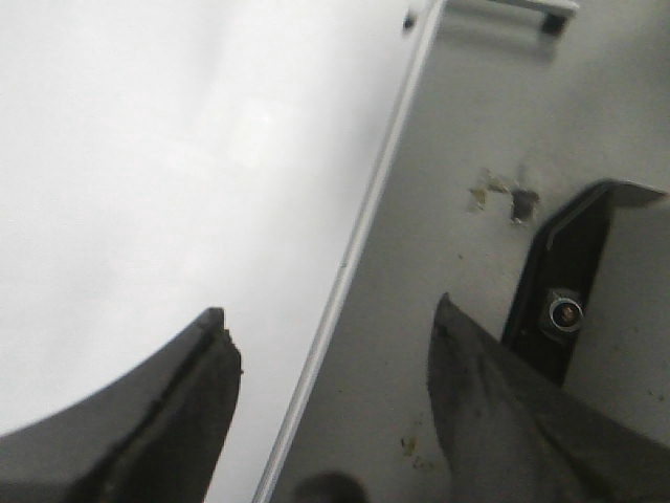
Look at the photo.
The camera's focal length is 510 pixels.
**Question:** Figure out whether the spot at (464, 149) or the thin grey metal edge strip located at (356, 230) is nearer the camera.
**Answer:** Pretty sure it's the thin grey metal edge strip located at (356, 230).

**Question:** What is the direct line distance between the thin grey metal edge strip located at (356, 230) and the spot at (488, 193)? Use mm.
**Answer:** I get 686 millimeters.

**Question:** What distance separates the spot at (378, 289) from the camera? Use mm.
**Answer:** 1065 millimeters.

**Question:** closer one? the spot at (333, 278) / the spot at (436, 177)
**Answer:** The spot at (333, 278) is the nearer one.

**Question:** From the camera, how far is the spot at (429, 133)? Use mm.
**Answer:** Its depth is about 1084 millimeters.

